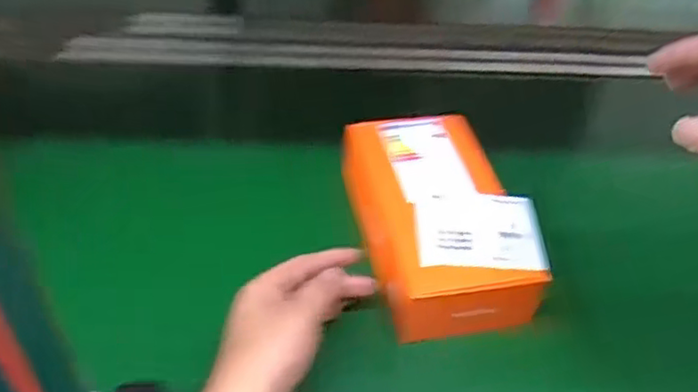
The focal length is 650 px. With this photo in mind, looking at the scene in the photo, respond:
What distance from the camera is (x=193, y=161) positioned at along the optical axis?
2.665 feet

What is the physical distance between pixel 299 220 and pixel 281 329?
52.1 centimetres

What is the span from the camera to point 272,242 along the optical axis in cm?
87.9

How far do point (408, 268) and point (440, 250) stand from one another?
2.9cm

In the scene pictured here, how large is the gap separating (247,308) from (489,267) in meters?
0.174

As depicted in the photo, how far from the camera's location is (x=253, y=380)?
0.356 m

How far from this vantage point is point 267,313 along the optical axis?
384 mm

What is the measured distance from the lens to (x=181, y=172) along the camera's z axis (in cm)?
80.5

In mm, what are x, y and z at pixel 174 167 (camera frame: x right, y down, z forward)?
(-216, -36, 798)

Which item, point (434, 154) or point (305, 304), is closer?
point (305, 304)

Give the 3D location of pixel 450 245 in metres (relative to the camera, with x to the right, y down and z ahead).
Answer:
(0.073, 0.035, 0.465)

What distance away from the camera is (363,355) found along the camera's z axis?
748 mm

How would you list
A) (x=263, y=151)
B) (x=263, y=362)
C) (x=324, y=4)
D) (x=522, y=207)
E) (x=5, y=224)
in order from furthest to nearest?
(x=324, y=4) → (x=263, y=151) → (x=5, y=224) → (x=522, y=207) → (x=263, y=362)

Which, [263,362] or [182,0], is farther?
[182,0]

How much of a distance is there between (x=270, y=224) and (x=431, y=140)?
0.384 meters

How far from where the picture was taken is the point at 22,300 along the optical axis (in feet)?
2.045

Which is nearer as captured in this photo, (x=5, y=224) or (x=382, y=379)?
(x=5, y=224)

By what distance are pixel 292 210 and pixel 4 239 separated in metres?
0.376

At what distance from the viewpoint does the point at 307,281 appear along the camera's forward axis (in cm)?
41.3

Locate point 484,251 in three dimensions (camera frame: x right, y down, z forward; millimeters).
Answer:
(97, 40, 462)

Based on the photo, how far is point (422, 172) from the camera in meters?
0.519

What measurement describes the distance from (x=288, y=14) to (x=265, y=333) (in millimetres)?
952

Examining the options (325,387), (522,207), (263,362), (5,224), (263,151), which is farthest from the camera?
(263,151)
